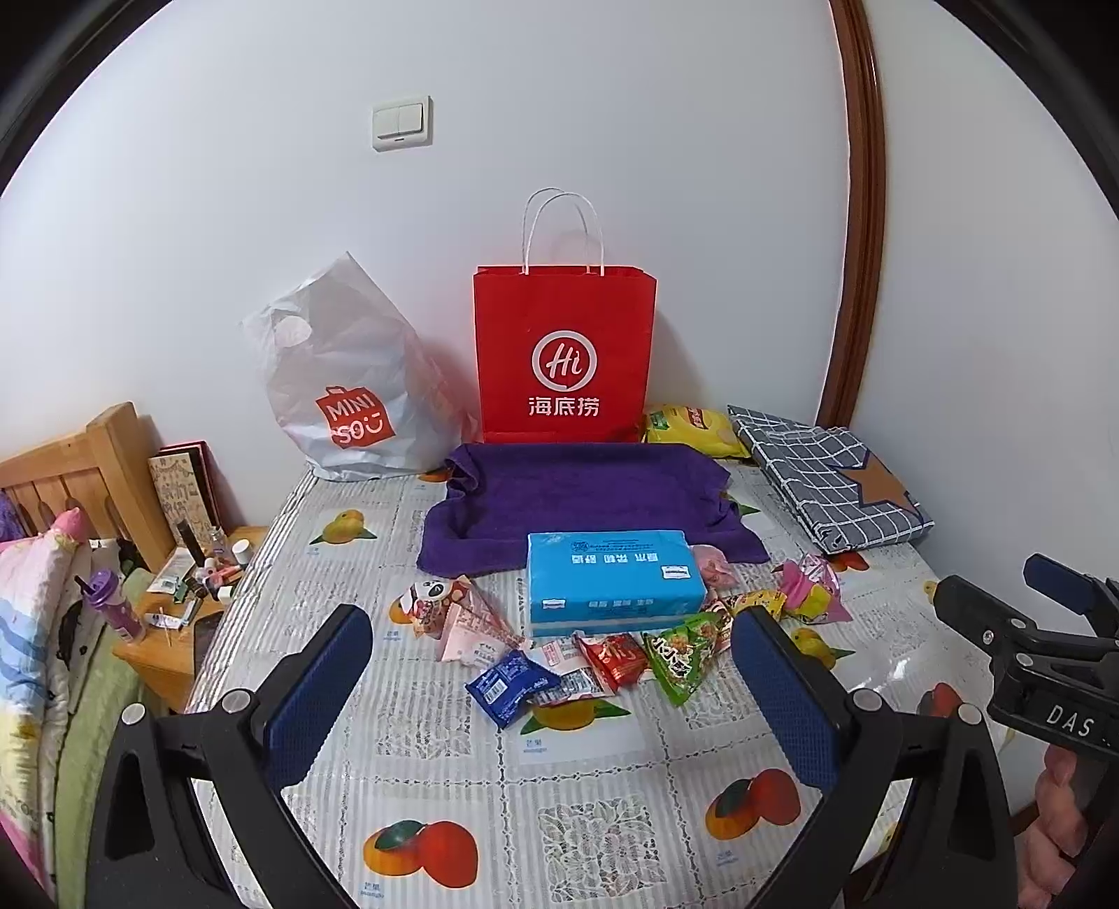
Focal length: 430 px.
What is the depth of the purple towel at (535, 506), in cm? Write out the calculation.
Real span ≈ 34.4 cm
Opposite edges: (429, 512), (724, 498)
Span in the image = √((724 - 429)² + (512 - 498)²) = 295 px
Distance from the camera = focal length × real span / span in the image = 430 × 34.4 / 295 = 50.1 cm
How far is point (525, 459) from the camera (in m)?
0.598
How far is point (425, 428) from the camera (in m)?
0.550
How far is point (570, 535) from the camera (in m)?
0.404
